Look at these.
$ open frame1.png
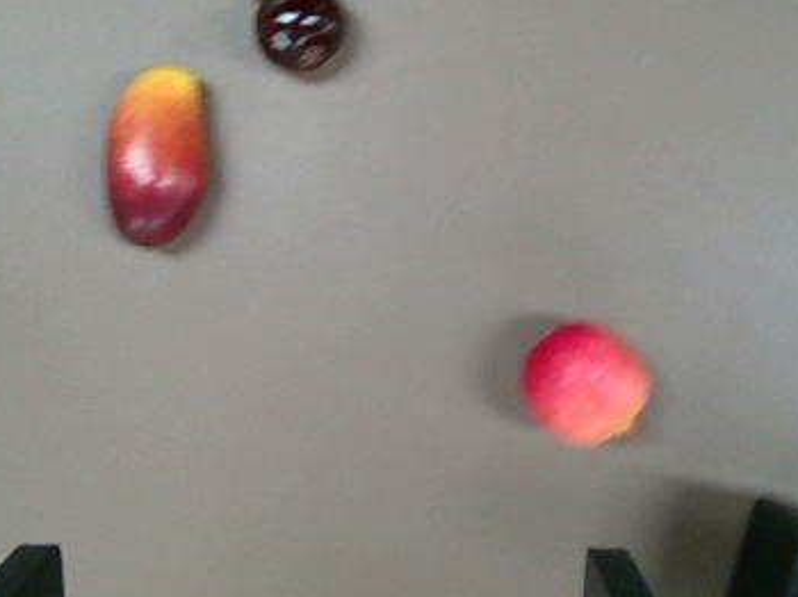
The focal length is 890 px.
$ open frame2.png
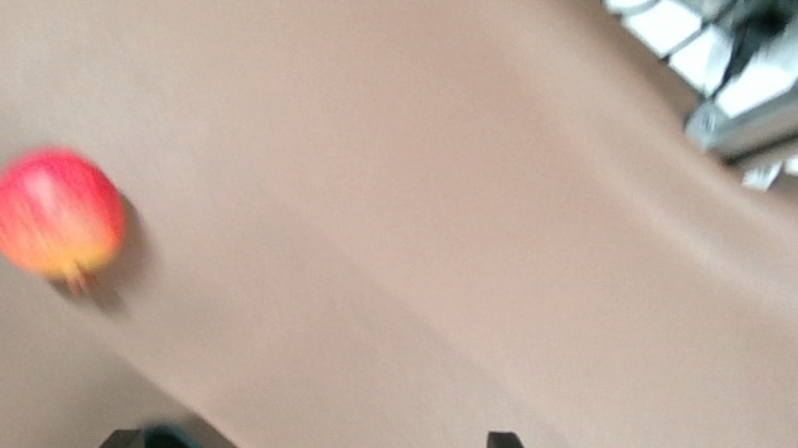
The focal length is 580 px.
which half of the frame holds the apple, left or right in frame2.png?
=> Left.
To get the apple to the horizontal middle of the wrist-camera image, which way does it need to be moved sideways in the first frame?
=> Left.
